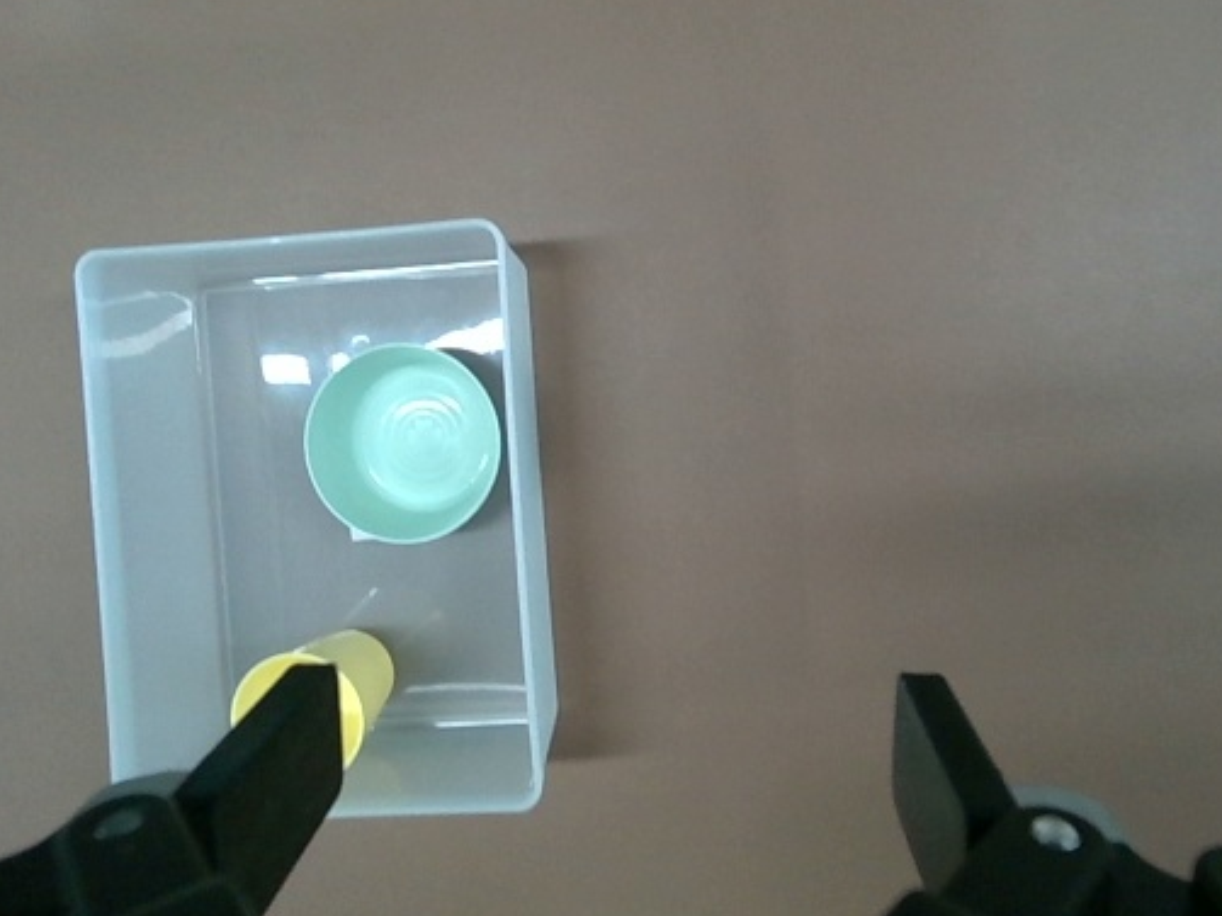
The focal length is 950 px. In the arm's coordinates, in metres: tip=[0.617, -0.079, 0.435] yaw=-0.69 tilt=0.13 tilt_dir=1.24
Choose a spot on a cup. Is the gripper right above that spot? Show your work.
Cup: at (368, 666)
Spot straight below the gripper: (698, 487)
Error right in the image ≈ -0.198 m
Error up in the image ≈ -0.100 m
Image right, in the arm's axes = (cos(yaw), sin(yaw)) = (cos(-0.69), sin(-0.69)) = (0.771, -0.637)
Image up, in the arm's axes = (-sin(yaw), cos(yaw)) = (0.637, 0.771)
Move = error right × image right + error up × image up = -0.198 × (0.771, -0.637) + (-0.100) × (0.637, 0.771) = (-0.216, 0.049) m
Goal = tip + move = (0.617, -0.079) + (-0.216, 0.049) = (0.401, -0.030) m
Distance to move = √((-0.216)² + 0.049²) = 0.221 m
Lined up (within 0.02 m)? 0.221 ≥ 0.02, so no
